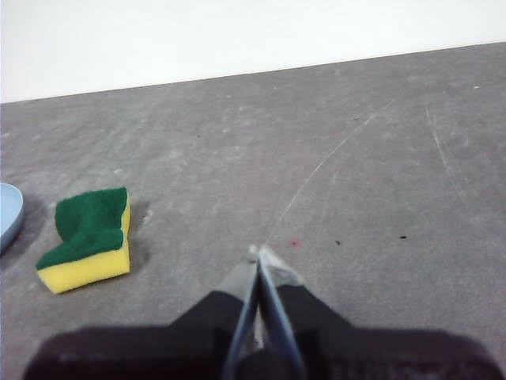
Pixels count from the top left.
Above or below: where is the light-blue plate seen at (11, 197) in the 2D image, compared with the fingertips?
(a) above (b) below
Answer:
a
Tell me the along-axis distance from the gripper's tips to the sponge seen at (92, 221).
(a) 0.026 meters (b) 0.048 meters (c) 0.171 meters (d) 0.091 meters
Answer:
c
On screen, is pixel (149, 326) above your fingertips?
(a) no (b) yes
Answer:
a
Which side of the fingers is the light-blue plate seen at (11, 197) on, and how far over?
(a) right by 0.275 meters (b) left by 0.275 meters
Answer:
b
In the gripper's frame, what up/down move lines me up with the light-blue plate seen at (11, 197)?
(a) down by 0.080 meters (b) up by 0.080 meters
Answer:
a
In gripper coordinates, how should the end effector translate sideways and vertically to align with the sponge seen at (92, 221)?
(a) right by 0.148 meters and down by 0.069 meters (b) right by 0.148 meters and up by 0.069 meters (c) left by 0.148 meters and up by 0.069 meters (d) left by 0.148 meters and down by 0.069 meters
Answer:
d
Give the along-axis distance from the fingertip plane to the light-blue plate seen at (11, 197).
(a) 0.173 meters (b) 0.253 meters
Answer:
b
